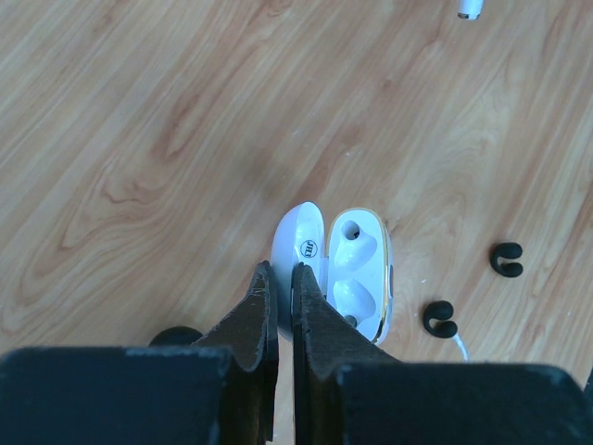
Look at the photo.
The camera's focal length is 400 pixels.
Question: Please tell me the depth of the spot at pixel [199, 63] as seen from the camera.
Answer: approximately 27.0 cm

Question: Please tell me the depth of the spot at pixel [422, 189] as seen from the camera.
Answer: approximately 29.9 cm

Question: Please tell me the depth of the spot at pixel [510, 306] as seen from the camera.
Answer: approximately 30.6 cm

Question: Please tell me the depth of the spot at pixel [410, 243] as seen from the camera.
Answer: approximately 29.2 cm

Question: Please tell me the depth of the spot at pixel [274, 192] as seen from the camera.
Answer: approximately 27.3 cm

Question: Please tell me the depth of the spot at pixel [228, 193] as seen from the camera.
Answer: approximately 26.5 cm

